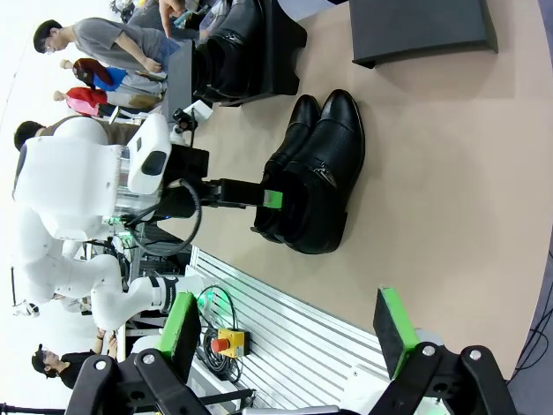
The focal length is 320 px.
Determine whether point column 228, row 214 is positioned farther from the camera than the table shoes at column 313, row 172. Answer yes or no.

yes

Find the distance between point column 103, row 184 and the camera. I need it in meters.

0.310 m

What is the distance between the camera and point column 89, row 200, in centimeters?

30.5 cm

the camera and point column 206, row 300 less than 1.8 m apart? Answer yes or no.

yes

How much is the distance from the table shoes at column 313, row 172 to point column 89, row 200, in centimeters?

30.1 cm

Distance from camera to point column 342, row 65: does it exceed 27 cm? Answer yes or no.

yes

